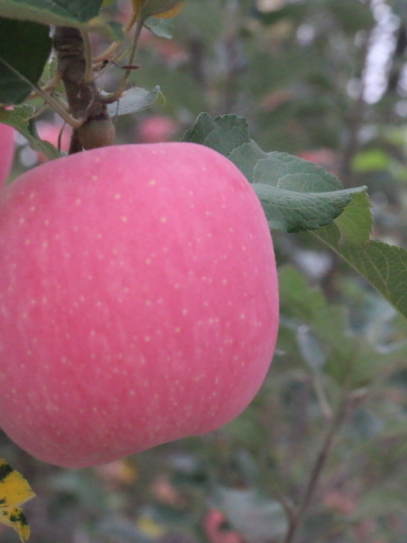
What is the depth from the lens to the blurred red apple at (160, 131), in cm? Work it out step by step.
Edge pixels: (138, 129), (178, 128)
True span across the view ~ 4.0 cm
Apparent span = sqrt((178 - 138)**2 + (129 - 128)**2) = 40 px
Focal length ~ 1350 px
Depth = focal length * true span / apparent span = 1350 * 4.0 / 40 = 135.0 cm
